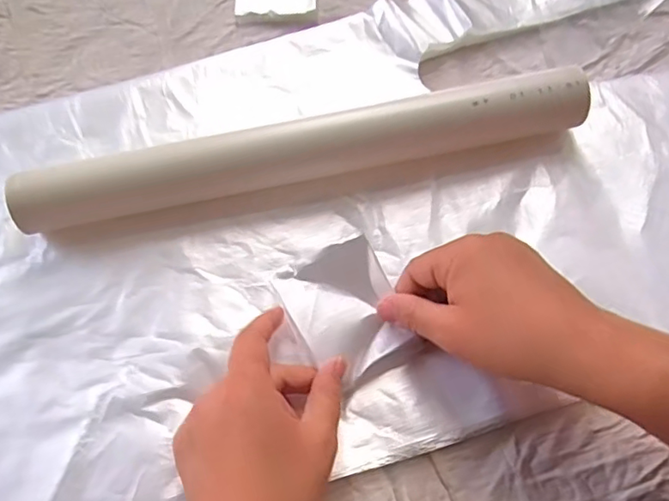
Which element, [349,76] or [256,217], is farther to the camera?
[349,76]

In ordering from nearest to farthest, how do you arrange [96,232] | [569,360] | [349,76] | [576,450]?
[569,360] < [576,450] < [96,232] < [349,76]

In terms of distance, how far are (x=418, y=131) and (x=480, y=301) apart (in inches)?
5.22

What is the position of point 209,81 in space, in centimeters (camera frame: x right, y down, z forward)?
(-9.0, -12.1, 40.7)

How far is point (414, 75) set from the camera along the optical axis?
40.7cm

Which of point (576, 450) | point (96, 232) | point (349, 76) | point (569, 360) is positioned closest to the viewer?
point (569, 360)

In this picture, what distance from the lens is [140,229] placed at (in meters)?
0.359

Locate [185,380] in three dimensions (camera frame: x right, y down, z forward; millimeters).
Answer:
(-85, 74, 318)

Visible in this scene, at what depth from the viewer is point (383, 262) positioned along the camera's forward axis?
1.173ft

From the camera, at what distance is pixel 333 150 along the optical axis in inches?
14.82

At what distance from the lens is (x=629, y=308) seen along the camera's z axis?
0.332 m

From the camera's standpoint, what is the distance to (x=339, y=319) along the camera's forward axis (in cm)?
32.8

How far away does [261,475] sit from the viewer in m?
0.250

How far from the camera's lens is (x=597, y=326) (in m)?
0.261

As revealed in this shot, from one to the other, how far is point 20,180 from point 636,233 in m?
0.375

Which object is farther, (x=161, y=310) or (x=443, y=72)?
(x=443, y=72)

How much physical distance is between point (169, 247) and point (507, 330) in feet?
0.684

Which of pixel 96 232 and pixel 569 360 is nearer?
pixel 569 360

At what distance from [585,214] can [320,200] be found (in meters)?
0.166

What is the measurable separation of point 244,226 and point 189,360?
0.093m

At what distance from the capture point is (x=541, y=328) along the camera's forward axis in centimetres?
26.9

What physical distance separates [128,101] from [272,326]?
204 millimetres

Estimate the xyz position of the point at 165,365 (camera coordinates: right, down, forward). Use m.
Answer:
(-0.098, 0.066, 0.323)
